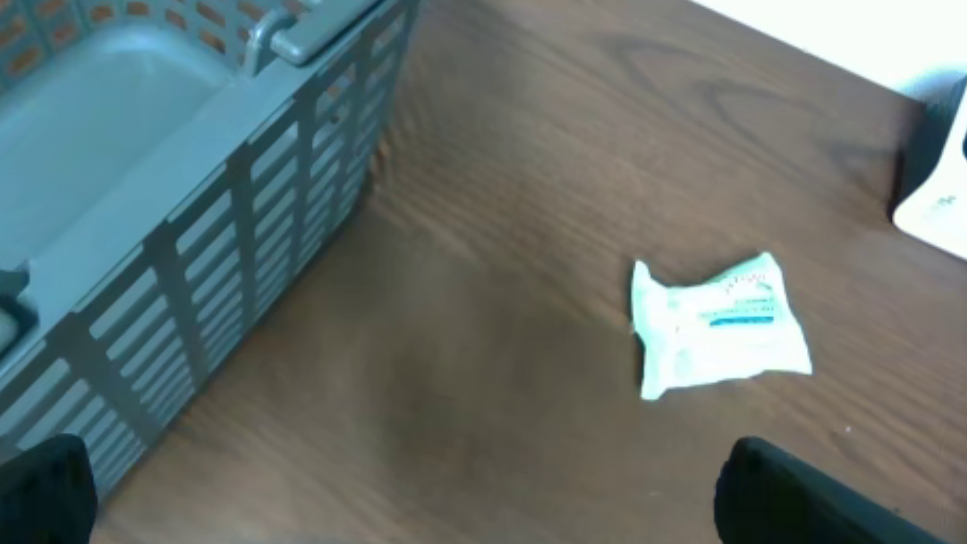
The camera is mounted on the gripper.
> What's the range from the camera to the packet? Tell me briefly.
About 433 millimetres from the camera.
> Give the horizontal offset in the image from the fingertips to the packet. Answer in a sentence.
It comes to 200 millimetres to the right.
